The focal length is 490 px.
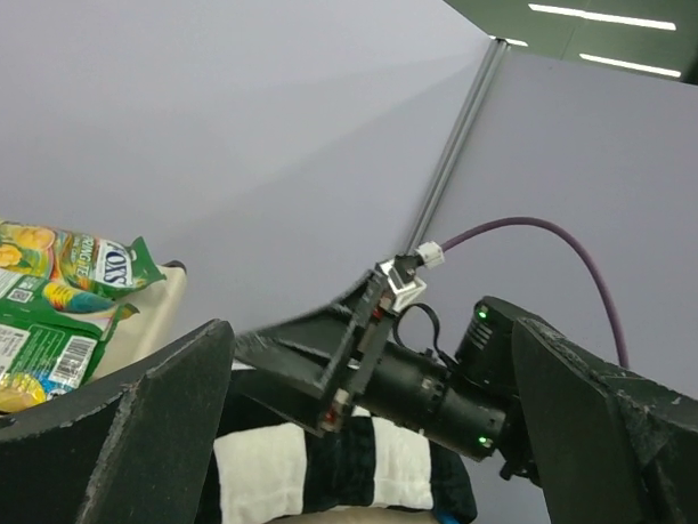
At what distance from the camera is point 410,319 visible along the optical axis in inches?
47.58

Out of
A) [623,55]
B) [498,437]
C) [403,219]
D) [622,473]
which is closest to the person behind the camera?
[622,473]

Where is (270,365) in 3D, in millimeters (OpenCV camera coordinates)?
(-53, 71, 337)

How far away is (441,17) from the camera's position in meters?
0.97

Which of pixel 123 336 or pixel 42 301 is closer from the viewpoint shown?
pixel 42 301

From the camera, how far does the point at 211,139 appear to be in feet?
2.65

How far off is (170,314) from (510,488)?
82.0 cm

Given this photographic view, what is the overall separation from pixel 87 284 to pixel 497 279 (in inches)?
32.14

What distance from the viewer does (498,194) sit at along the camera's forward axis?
1.06m

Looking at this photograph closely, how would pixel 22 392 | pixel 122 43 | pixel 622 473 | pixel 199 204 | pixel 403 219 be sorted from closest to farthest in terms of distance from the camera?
pixel 622 473
pixel 22 392
pixel 122 43
pixel 199 204
pixel 403 219

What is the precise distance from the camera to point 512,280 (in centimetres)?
102.2

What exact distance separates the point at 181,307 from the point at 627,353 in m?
0.81

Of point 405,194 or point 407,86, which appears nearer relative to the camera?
point 407,86

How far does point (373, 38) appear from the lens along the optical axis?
897 mm

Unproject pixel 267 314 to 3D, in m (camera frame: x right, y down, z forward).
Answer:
(-0.172, 0.112, 1.053)

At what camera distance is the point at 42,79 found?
64.2cm

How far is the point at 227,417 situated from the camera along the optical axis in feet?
2.51

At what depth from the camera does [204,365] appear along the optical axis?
4.83 inches

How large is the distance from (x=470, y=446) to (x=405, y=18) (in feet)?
2.68

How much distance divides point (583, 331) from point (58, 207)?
0.90 metres

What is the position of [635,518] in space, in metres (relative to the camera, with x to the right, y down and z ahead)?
(0.046, 0.042, 0.076)

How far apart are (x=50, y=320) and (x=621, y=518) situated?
0.36 meters
